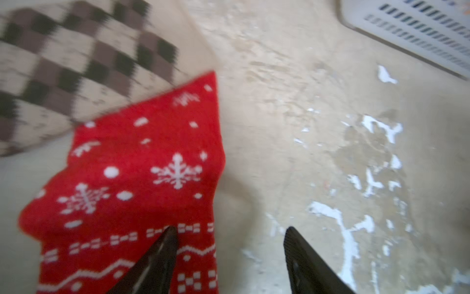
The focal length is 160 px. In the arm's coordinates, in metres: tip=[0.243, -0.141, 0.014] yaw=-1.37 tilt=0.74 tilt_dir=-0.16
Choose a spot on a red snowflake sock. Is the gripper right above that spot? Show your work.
Red snowflake sock: pixel (142, 178)
Going straight down, the gripper lands at: (229, 233)
Gap right in the picture: about -0.051 m
Gap up in the picture: about 0.032 m
Picture right, in the arm's axes = (cos(yaw), sin(yaw)) = (cos(-1.37), sin(-1.37)) = (0.199, -0.980)
Picture up, in the arm's axes = (-sin(yaw), cos(yaw)) = (0.980, 0.199)
Move = gap right * picture right + gap up * picture up = -0.051 * (0.199, -0.980) + 0.032 * (0.980, 0.199) = (0.021, 0.056) m
Target = tip + move = (0.243, -0.141) + (0.021, 0.056) = (0.264, -0.085) m
Distance to move = sqrt(0.021^2 + 0.056^2) = 0.060 m
Lined up (within 0.02 m)? 0.060 >= 0.02, so no
